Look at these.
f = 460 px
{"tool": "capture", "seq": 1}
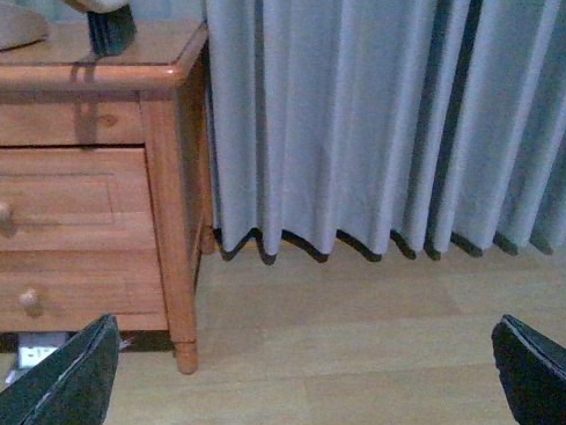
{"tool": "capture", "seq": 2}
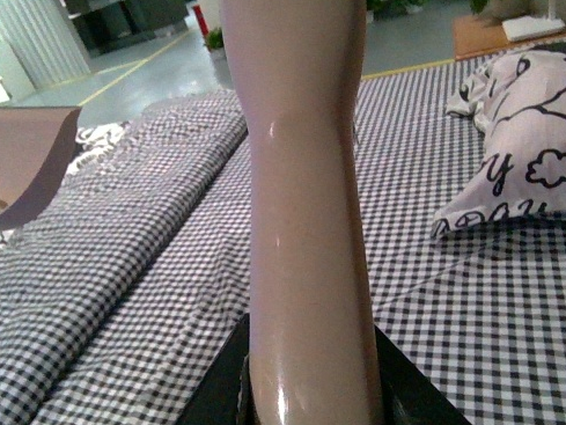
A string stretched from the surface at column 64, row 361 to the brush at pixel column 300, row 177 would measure 856 millimeters.
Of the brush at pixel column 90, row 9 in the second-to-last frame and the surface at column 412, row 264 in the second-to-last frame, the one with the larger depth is the surface at column 412, row 264 in the second-to-last frame.
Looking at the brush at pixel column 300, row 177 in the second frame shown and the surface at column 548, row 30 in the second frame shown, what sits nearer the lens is the brush at pixel column 300, row 177 in the second frame shown.
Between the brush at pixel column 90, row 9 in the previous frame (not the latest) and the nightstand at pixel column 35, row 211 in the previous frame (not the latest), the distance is 262 millimeters.
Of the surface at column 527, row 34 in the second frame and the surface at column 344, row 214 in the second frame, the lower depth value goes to the surface at column 344, row 214 in the second frame.
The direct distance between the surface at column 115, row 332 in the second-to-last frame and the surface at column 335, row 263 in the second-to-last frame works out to 1006 millimeters.
